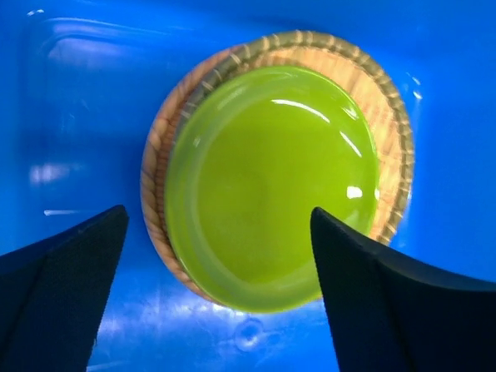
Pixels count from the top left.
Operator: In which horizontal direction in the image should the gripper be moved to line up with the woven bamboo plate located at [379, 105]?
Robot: Right.
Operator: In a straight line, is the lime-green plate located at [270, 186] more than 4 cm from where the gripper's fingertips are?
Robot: Yes.
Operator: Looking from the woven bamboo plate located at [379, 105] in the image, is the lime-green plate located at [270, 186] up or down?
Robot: Down.
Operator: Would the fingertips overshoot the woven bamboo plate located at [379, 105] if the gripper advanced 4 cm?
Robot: No.
